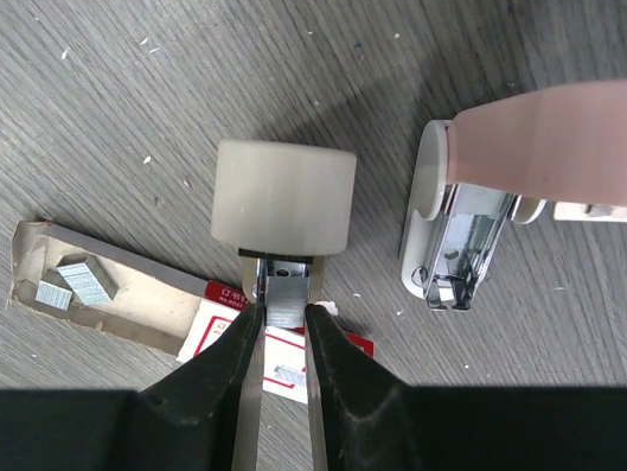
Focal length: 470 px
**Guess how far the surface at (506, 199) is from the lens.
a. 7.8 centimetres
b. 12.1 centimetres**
b. 12.1 centimetres

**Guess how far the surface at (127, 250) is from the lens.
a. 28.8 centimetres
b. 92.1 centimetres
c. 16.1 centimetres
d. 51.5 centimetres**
c. 16.1 centimetres

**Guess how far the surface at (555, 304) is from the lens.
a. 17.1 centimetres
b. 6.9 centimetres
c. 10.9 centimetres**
a. 17.1 centimetres

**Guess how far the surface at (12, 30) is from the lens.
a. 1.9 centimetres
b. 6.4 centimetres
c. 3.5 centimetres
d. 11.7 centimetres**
d. 11.7 centimetres

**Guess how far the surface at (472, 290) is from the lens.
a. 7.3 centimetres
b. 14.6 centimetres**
b. 14.6 centimetres

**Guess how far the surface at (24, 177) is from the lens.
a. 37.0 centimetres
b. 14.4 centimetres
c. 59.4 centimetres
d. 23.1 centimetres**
b. 14.4 centimetres

